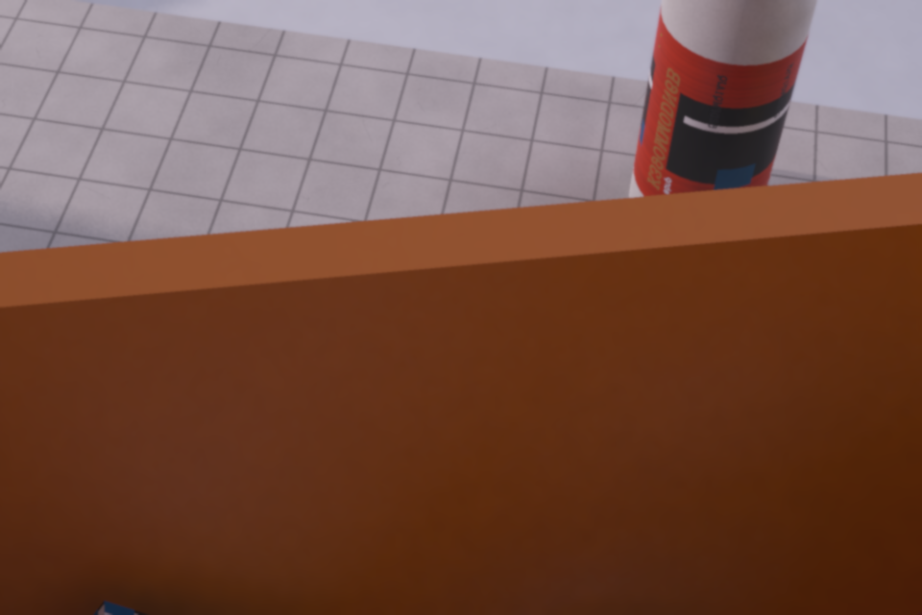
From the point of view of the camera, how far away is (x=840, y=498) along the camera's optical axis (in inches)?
14.17

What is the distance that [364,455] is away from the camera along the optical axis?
0.317 metres

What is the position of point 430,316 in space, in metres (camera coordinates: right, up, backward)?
(-0.006, -0.002, -0.284)

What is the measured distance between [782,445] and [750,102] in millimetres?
204

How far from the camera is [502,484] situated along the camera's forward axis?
333mm

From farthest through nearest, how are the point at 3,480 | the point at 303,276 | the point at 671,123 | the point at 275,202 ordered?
1. the point at 275,202
2. the point at 671,123
3. the point at 3,480
4. the point at 303,276

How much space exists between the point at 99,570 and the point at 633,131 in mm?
338

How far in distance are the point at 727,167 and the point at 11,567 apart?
0.301m

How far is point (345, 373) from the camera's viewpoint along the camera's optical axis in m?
0.294

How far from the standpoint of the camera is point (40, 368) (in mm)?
279

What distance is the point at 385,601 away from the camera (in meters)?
0.366

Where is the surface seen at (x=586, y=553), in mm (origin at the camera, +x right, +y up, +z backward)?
(30, -58, -363)

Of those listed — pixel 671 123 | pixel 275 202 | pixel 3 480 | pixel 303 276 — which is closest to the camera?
pixel 303 276

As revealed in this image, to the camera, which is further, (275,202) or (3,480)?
(275,202)

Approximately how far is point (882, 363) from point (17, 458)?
17.6 centimetres

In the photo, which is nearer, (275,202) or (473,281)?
(473,281)

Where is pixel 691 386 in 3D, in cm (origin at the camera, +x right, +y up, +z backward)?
(4.7, -1.6, -31.5)

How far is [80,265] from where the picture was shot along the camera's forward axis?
0.889 feet

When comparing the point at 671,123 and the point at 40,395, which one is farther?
the point at 671,123

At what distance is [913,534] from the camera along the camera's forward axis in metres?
0.379

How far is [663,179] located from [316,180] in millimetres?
134

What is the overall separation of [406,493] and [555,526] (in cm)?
4.0

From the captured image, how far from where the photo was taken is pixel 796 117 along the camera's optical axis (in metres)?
0.620
